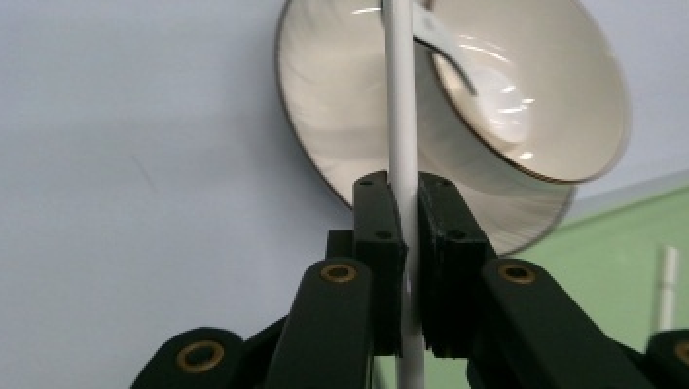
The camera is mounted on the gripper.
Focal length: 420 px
- estimated depth of the point at (670, 98): 35 cm.
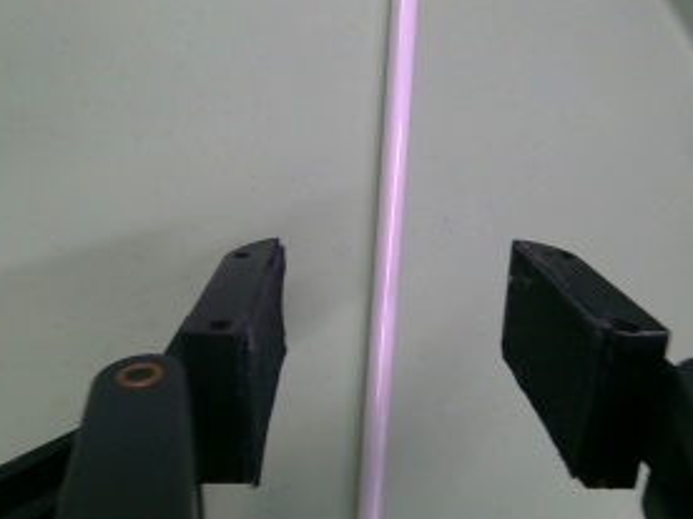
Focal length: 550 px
- estimated depth of the point at (415, 41): 17 cm.
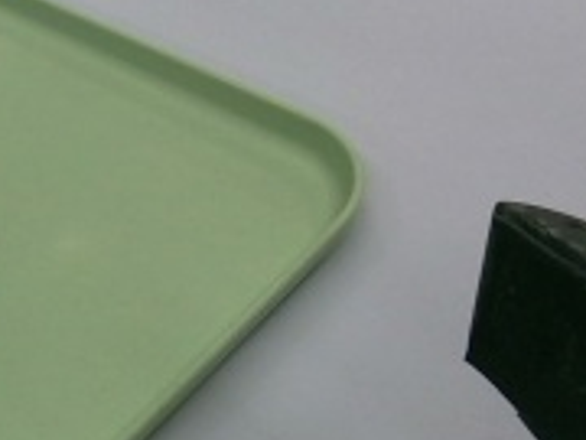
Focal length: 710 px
- estimated depth of the point at (255, 27): 30 cm.
